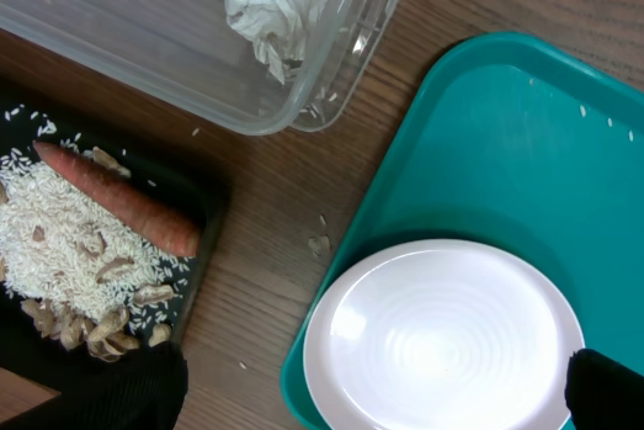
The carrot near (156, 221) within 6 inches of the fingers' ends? No
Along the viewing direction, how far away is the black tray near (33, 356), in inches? 12
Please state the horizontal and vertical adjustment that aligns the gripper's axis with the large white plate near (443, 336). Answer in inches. right by 2 and down by 5
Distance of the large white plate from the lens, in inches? 11
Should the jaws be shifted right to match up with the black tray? No
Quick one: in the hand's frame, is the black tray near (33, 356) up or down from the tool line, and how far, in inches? down by 6
